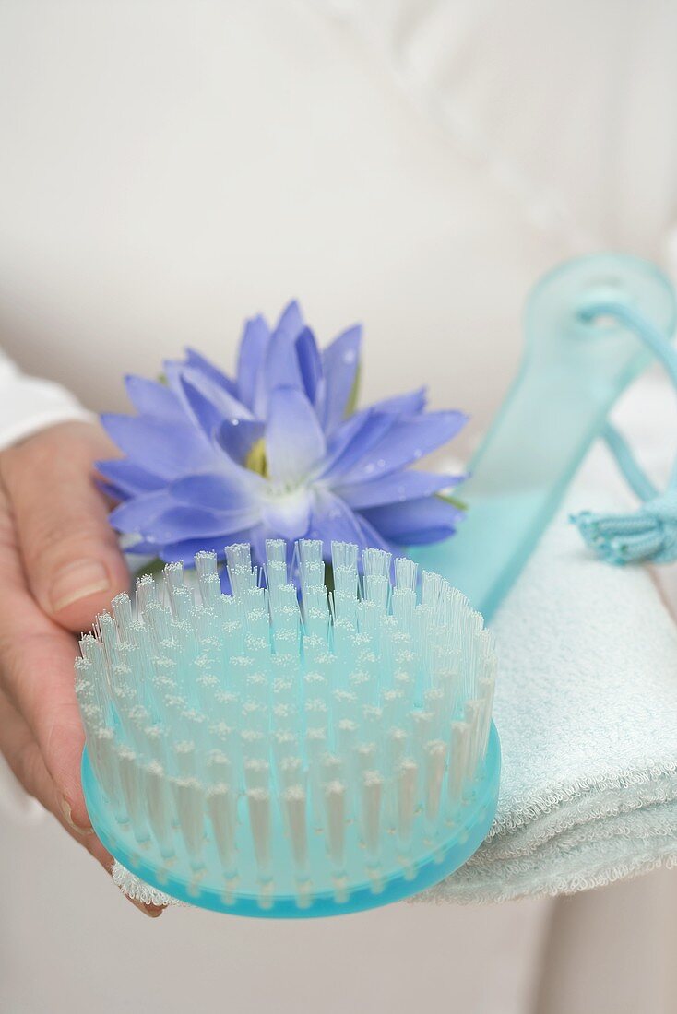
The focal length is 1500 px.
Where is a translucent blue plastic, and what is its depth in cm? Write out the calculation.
Position in the image: (283, 878)
Edge pixels: (128, 868), (478, 847)
Span in the image = √((478 - 128)² + (868 - 847)²) = 351 px
Real span ≈ 7.3 cm
Distance from the camera = focal length · real span / span in the image = 1500 · 7.3 / 351 = 31.2 cm
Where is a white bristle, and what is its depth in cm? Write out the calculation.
Position in the image: (289, 713)
Edge pixels: (84, 725), (492, 698)
Span in the image = √((492 - 84)² + (725 - 698)²) = 409 px
Real span ≈ 8.8 cm
Distance from the camera = focal length · real span / span in the image = 1500 · 8.8 / 409 = 32.3 cm
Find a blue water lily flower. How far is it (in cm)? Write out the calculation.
Position in the image: (275, 453)
Edge pixels: (104, 462), (461, 477)
Span in the image = √((461 - 104)² + (477 - 462)²) = 357 px
Real span ≈ 9.4 cm
Distance from the camera = focal length · real span / span in the image = 1500 · 9.4 / 357 = 39.5 cm
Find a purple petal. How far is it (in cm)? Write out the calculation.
Position in the image: (183, 524)
Edge pixels: (111, 523), (255, 524)
Span in the image = √((255 - 111)² + (524 - 523)²) = 144 px
Real span ≈ 3.7 cm
Distance from the camera = focal length · real span / span in the image = 1500 · 3.7 / 144 = 38.5 cm
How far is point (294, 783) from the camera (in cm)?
30.8
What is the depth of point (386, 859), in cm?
31.2
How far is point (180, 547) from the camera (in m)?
0.39
